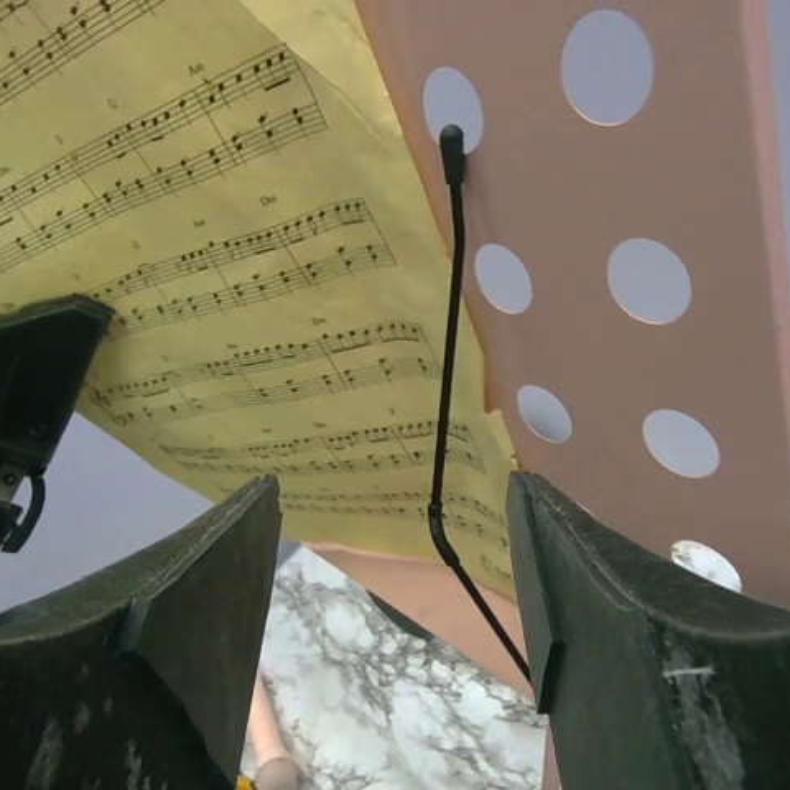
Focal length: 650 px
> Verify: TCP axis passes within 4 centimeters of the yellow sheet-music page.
no
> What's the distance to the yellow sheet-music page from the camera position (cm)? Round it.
approx. 19 centimeters
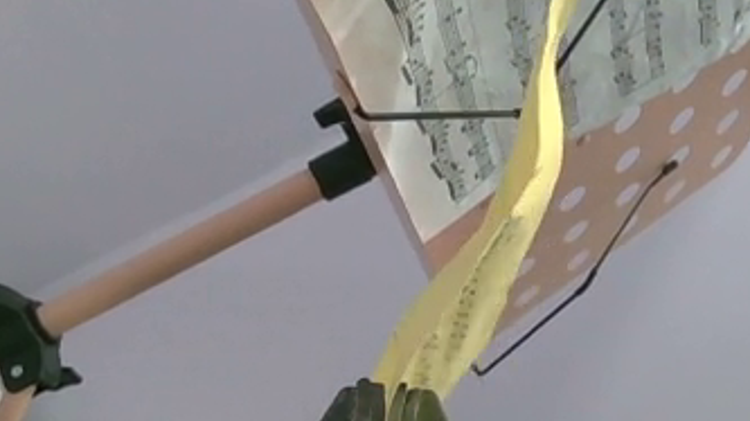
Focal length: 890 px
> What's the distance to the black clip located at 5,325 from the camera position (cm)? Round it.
approx. 45 centimeters
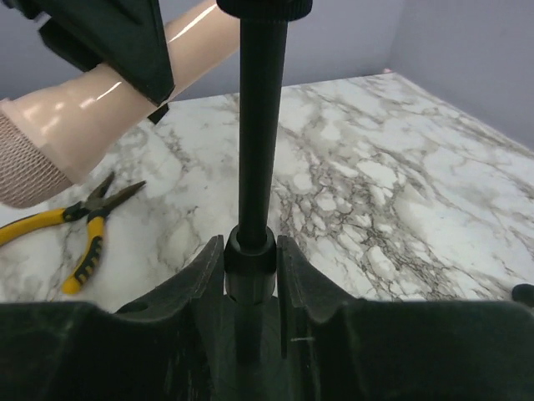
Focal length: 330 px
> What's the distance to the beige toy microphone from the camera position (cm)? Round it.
approx. 14 centimeters
